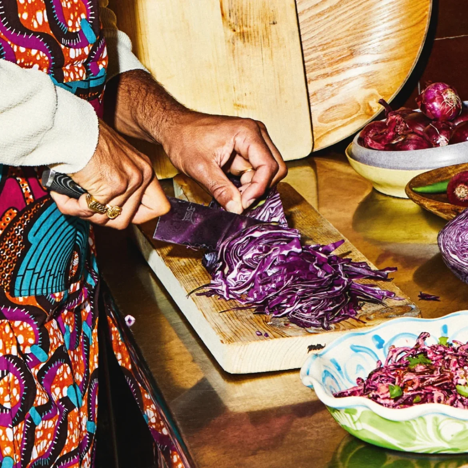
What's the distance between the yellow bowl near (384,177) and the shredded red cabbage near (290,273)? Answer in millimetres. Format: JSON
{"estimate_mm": 318}
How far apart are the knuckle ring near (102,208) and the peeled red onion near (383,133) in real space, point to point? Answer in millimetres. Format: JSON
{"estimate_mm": 506}
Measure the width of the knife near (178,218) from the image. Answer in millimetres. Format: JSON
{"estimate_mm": 47}
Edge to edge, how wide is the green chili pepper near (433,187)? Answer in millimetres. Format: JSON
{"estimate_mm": 11}
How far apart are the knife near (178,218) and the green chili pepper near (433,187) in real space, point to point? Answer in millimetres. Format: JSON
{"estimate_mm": 322}
